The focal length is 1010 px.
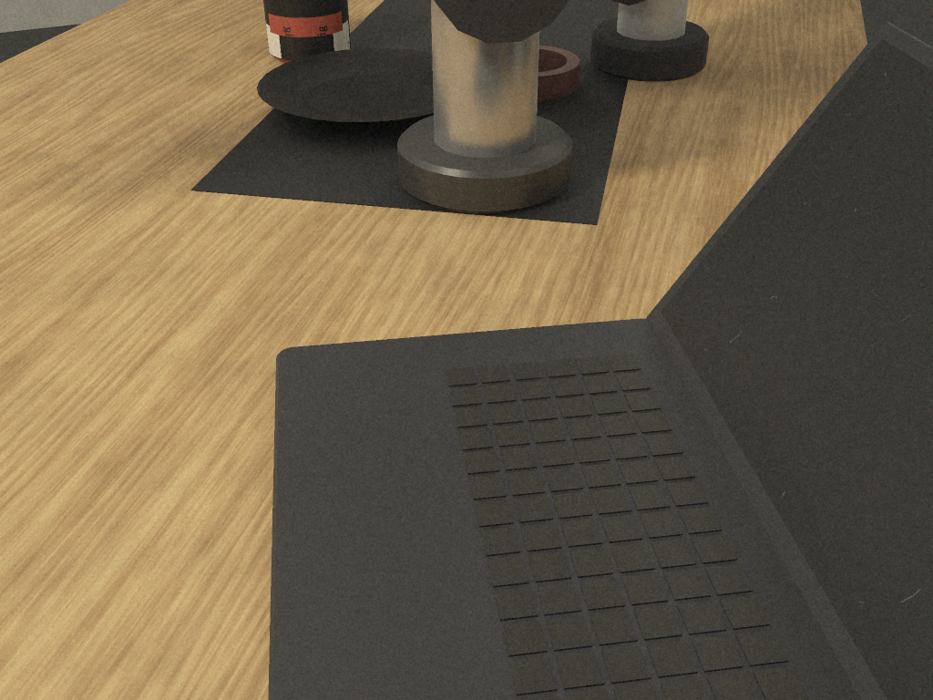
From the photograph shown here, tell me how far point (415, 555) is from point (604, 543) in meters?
0.09

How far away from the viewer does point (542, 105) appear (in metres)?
0.97

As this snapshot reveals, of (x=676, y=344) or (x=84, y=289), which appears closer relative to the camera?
(x=676, y=344)

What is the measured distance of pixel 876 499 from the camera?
0.42 meters

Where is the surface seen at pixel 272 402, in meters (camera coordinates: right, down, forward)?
(-0.110, 0.030, 0.577)

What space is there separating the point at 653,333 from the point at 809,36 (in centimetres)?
70.2

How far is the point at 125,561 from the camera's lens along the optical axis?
47.4 centimetres

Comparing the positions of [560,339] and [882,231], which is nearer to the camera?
[882,231]

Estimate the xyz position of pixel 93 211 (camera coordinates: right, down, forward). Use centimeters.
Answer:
(-28.9, -10.8, 78.6)

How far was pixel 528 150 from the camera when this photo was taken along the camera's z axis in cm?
78.9

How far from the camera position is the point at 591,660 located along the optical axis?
16.09 inches

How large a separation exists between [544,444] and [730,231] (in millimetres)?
176

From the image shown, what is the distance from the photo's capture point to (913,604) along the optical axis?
1.279ft

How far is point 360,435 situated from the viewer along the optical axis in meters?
0.53

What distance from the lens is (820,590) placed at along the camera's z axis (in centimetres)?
43.1

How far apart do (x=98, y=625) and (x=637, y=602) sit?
0.23 metres

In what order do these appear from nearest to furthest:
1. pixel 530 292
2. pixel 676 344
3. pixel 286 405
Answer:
1. pixel 286 405
2. pixel 676 344
3. pixel 530 292

